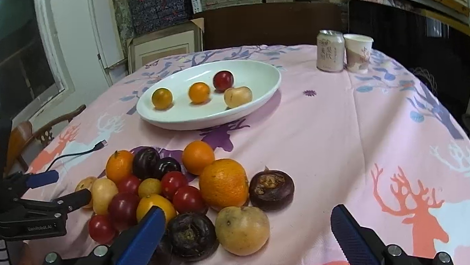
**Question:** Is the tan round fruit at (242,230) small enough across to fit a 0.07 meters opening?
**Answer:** yes

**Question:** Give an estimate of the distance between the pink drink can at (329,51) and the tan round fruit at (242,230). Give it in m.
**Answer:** approx 0.41 meters

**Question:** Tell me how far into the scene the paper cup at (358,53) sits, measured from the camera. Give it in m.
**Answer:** The depth is 0.38 meters.

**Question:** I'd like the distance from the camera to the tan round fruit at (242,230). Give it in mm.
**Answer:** The camera is 135 millimeters from the tan round fruit at (242,230).

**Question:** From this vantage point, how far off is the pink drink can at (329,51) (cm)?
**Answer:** 39 centimeters, roughly.

